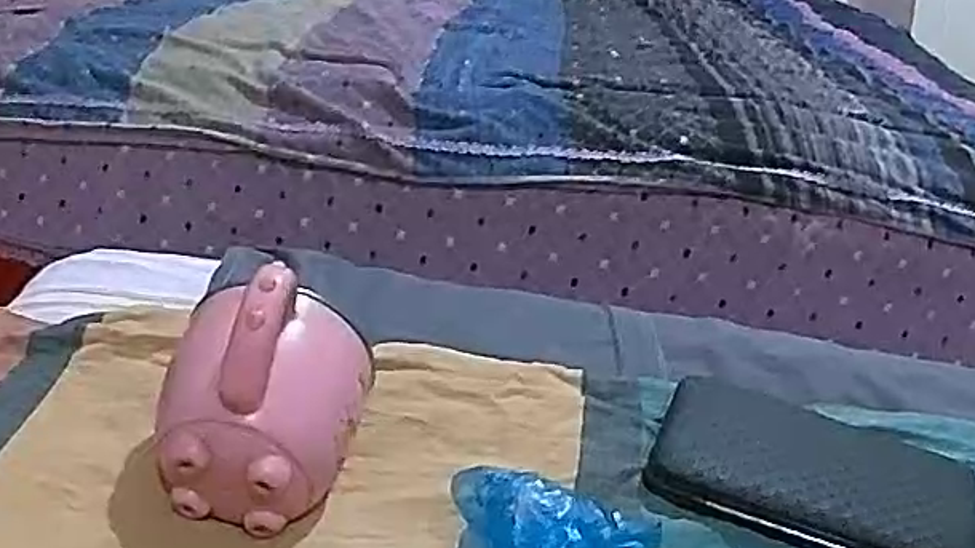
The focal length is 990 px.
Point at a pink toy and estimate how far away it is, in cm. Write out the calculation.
Pixel: (264, 393)
Edges: (216, 516), (303, 291)
Span in the image = √((303 - 216)² + (516 - 291)²) = 241 px
Real span ≈ 8.9 cm
Depth = focal length × real span / span in the image = 990 × 8.9 / 241 = 36.6 cm
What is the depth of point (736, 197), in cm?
90.6
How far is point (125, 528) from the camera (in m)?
0.353
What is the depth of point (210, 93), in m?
1.024
